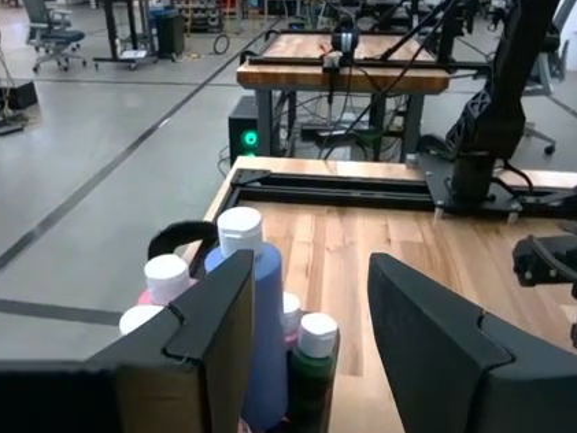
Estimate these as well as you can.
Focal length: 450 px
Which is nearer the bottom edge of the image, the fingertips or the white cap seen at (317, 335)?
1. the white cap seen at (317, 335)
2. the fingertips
1
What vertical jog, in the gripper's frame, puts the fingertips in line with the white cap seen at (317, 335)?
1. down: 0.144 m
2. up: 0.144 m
1
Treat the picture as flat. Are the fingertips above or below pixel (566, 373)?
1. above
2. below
1
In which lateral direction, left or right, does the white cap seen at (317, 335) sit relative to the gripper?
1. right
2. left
1
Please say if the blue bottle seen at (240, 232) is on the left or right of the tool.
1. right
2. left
2
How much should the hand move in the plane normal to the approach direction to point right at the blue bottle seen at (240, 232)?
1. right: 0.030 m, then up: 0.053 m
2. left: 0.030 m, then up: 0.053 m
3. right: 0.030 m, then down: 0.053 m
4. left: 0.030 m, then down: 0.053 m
4
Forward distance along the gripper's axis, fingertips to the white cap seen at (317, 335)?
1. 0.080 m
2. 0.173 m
2
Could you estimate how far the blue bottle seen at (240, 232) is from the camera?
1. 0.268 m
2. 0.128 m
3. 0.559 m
1
